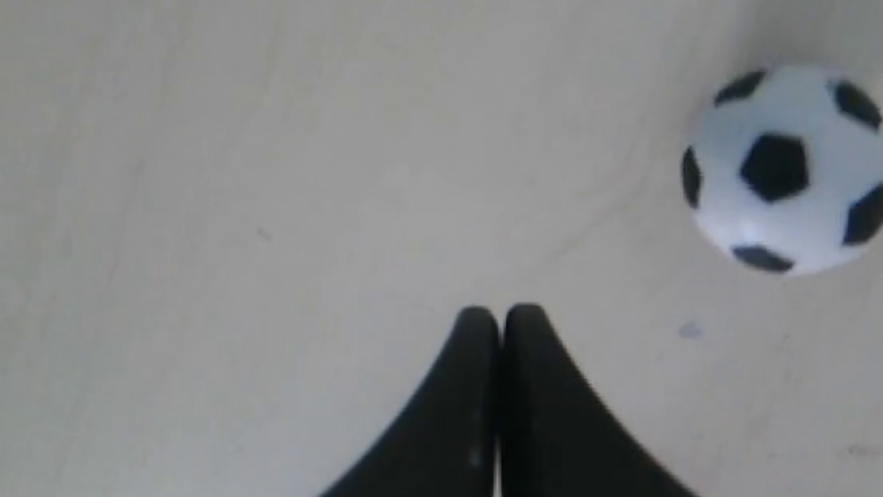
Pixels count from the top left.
side offset the soccer ball at (x=786, y=163) (inches) ... right 1.7
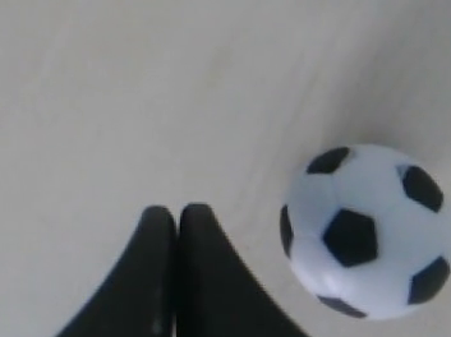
side offset the soccer ball at (x=367, y=230) (inches) ... right 1.4
